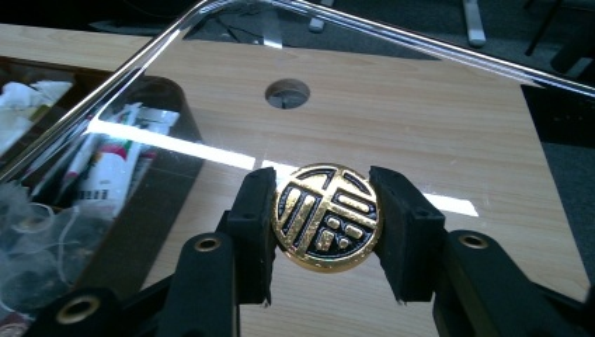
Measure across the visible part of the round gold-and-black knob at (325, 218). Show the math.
Physical size ≈ 3.1 cm
Edge pixels: (315, 165), (336, 271)
Size in the image = √((336 − 315)² + (271 − 165)²) = 108 px
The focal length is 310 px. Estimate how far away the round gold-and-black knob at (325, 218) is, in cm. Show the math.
Depth = focal length × physical size ÷ size in the image = 310 × 3.1 ÷ 108 = 8.9 cm
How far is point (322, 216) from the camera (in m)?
0.086
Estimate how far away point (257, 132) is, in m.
0.306
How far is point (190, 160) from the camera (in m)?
0.262
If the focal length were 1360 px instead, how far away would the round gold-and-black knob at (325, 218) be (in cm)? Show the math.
Depth = focal length × physical size ÷ size in the image = 1360 × 3.1 ÷ 108 = 39.0 cm
